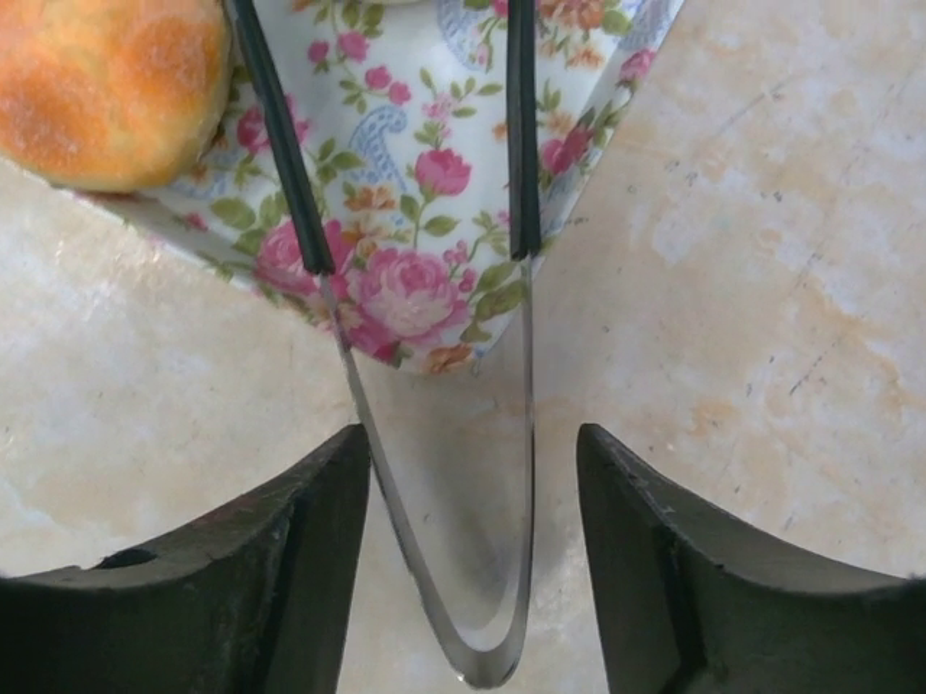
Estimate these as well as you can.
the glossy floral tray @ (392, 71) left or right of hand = Left
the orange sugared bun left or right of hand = Left
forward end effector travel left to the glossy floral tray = 9.9 cm
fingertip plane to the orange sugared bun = 5.8 cm
